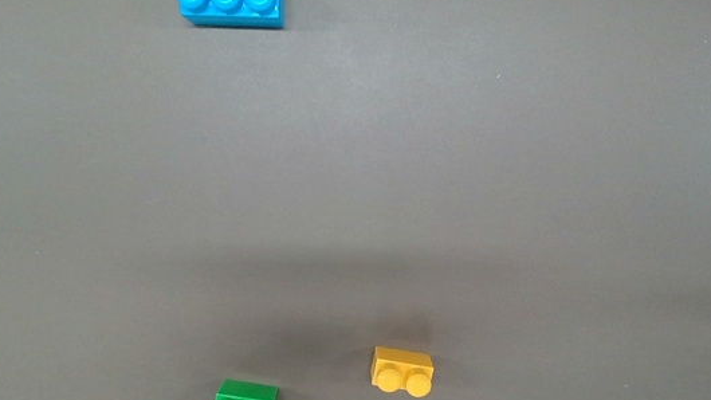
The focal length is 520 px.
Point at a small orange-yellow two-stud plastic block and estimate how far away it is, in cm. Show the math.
Location: (396, 368)
Endpoints: (371, 366), (431, 377)
Size in the image = √((431 − 371)² + (377 − 366)²) = 61 px
Actual size ≈ 6.4 cm
Depth = focal length × actual size / size in the image = 520 × 6.4 / 61 = 54.6 cm
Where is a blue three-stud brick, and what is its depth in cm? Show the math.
Location: (217, 3)
Endpoints: (178, 1), (283, 5)
Size in the image = √((283 − 178)² + (5 − 1)²) = 105 px
Actual size ≈ 9.6 cm
Depth = focal length × actual size / size in the image = 520 × 9.6 / 105 = 47.5 cm
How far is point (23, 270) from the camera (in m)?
0.57
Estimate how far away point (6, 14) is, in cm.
52.4
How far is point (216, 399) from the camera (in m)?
0.56
